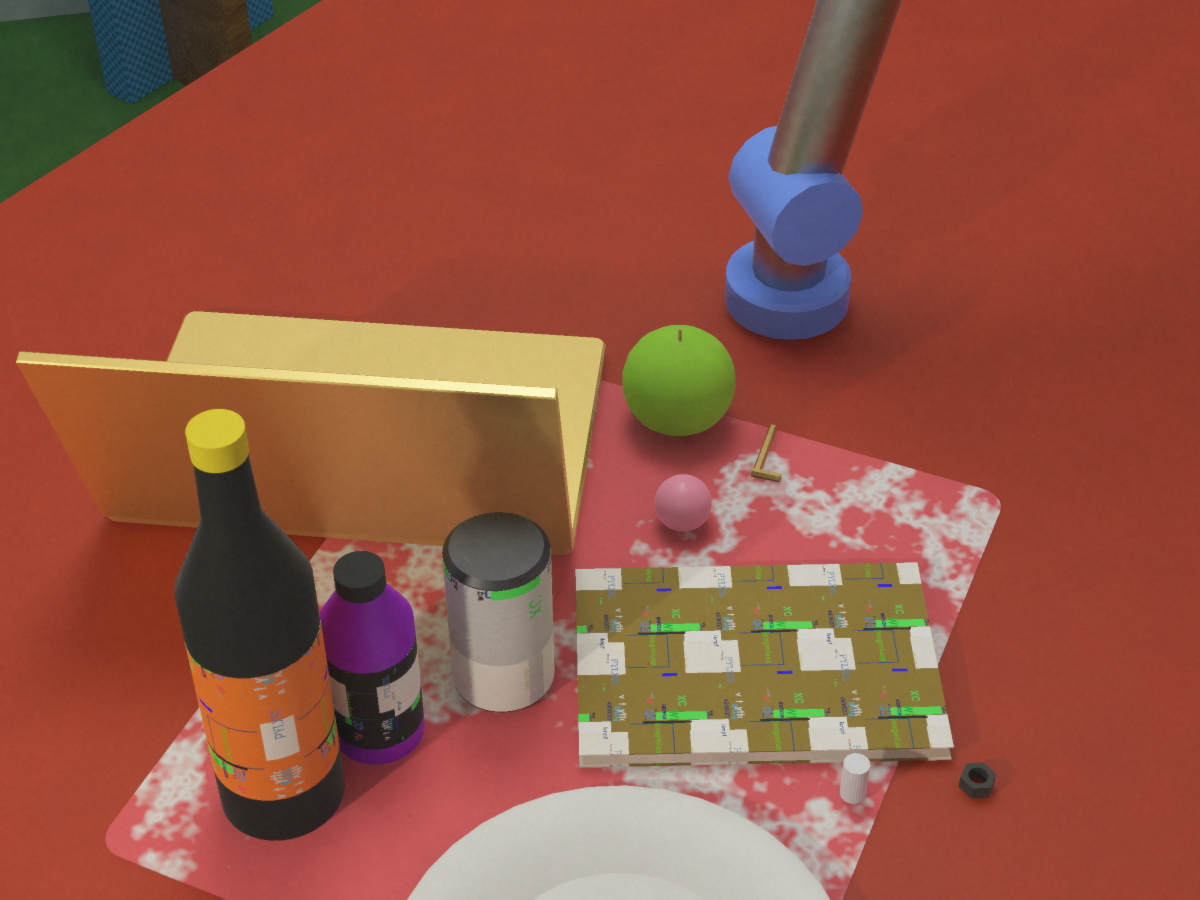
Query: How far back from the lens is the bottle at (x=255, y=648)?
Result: About 3.4 ft
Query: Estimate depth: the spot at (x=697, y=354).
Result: About 4.5 ft
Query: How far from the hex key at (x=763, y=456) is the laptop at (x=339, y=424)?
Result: About 1.1 ft
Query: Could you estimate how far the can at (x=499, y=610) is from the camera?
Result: About 3.8 ft
